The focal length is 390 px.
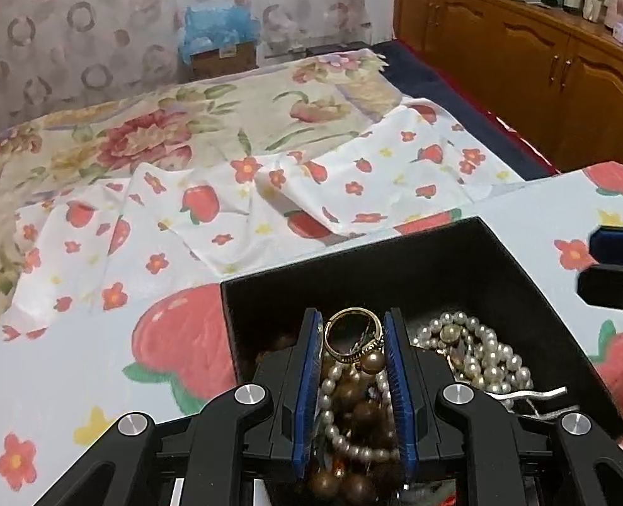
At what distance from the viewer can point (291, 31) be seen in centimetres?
173.2

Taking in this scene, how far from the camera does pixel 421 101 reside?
84.7 centimetres

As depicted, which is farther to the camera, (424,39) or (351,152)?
(424,39)

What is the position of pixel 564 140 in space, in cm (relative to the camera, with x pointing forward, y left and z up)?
(115.6, -91.9, 40.2)

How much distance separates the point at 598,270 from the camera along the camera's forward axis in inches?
4.43

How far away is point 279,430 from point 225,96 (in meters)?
1.087

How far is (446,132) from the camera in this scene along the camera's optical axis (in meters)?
0.819

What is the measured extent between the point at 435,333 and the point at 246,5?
190.2 centimetres

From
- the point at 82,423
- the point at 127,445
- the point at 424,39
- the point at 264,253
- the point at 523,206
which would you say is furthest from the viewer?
the point at 424,39

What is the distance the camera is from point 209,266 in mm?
566

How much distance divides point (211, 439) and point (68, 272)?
63.9cm

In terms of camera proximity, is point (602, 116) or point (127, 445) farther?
point (602, 116)

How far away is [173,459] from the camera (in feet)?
0.227

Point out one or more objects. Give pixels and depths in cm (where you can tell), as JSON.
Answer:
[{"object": "black open box", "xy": [481, 249], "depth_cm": 17.7}, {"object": "gold ring", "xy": [352, 331]}]

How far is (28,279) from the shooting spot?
51.1 centimetres

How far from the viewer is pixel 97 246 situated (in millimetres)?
612

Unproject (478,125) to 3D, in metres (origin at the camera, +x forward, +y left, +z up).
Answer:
(0.860, -0.411, 0.316)

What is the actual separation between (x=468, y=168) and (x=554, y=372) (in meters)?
0.659
